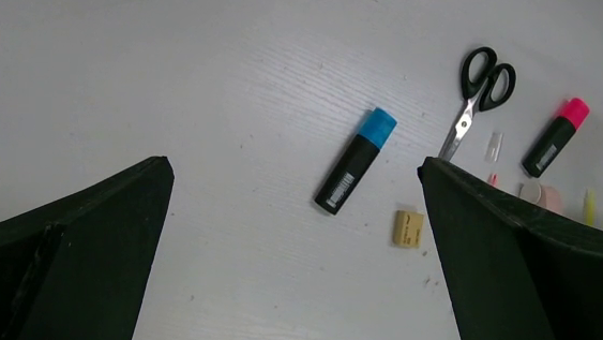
**Were the photo reflected across its horizontal midline, where would the scissors end up, left or right?**
Right.

**Suppose the arm on whichever side of the frame is closer handles the scissors. Is that the left-side arm?**
No.

